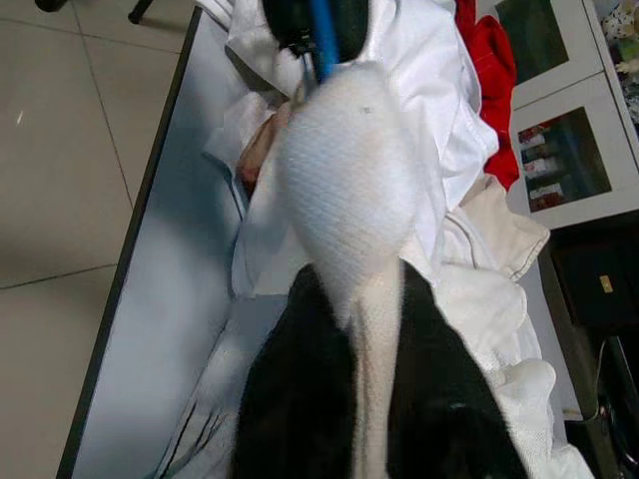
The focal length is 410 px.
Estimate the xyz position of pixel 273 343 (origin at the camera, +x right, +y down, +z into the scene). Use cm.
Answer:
(-0.7, 1.7, 6.3)

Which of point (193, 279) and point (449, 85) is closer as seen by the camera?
point (193, 279)

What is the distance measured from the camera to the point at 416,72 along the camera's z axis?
319 mm

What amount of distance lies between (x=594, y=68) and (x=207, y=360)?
1206mm

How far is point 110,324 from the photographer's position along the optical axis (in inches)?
7.86

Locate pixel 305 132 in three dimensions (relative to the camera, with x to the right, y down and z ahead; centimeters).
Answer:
(-0.2, -1.5, 6.1)

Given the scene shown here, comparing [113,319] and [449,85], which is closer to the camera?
[113,319]

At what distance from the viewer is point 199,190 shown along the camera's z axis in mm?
256

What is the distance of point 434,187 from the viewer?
1.009 feet

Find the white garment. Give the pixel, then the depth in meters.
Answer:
(349, 190), 0.058 meters

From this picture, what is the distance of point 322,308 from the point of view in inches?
2.56

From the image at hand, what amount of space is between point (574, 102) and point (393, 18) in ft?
3.250

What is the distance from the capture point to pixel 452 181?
1.253ft

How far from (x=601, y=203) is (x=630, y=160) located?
0.120 metres

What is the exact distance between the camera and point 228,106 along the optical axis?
0.290m

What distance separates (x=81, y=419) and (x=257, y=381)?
0.165 m

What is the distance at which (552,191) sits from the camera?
1.125 metres

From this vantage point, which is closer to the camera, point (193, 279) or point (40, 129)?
point (193, 279)
